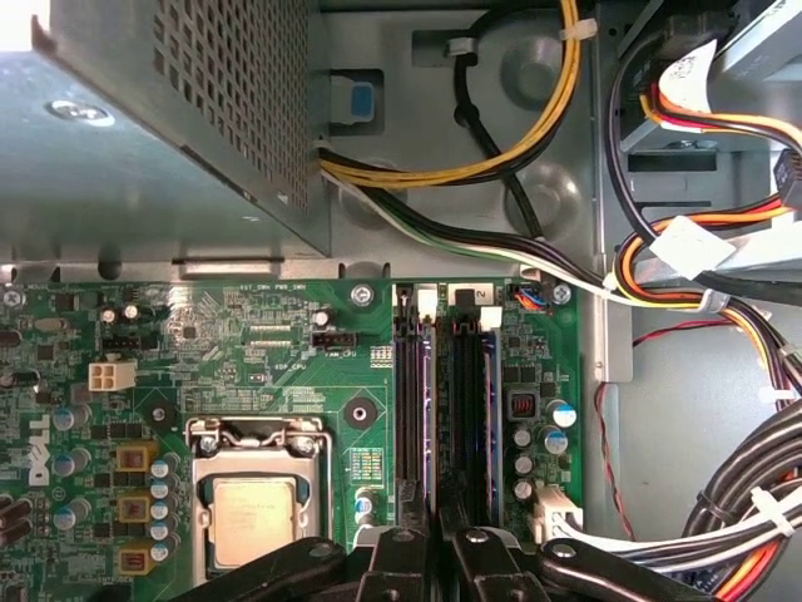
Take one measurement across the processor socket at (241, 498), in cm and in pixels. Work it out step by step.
Real span ≈ 5.1 cm
Endpoints: (191, 501), (333, 494)
Apparent span = √((333 − 191)² + (501 − 494)²) = 142 px
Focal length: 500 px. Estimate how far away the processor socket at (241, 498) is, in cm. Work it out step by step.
Depth = focal length × real span ÷ apparent span = 500 × 5.1 ÷ 142 = 18.0 cm
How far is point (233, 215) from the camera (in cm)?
11.3
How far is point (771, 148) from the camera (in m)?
0.183
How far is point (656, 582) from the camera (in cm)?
8.7
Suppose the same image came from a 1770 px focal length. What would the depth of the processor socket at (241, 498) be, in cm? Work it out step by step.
Depth = focal length × real span ÷ apparent span = 1770 × 5.1 ÷ 142 = 63.6 cm
